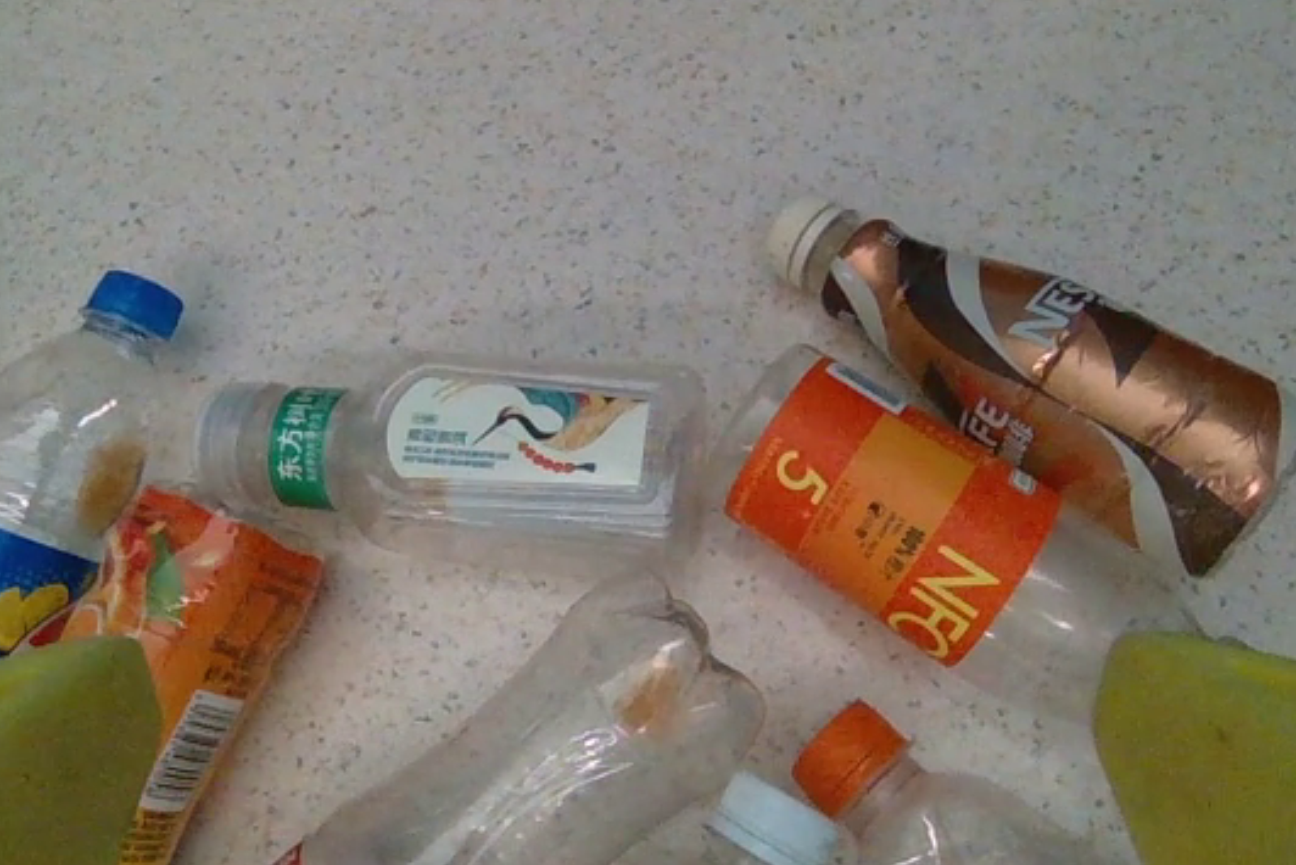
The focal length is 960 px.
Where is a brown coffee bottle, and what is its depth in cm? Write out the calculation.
Pixel: (1043, 369)
Opposite edges: (821, 202), (1267, 508)
Size in the image = sqrt((1267 - 821)**2 + (508 - 202)**2) = 541 px
True size ~ 15.4 cm
Depth = focal length * true size / size in the image = 960 * 15.4 / 541 = 27.3 cm
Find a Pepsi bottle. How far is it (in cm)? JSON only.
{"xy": [8, 515], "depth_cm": 29.6}
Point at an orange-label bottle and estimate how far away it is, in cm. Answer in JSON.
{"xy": [897, 527], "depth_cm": 25.1}
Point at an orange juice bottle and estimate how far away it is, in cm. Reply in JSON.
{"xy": [191, 673], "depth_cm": 26.7}
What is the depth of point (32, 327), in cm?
39.0
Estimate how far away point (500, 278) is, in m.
0.37
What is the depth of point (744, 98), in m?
0.39
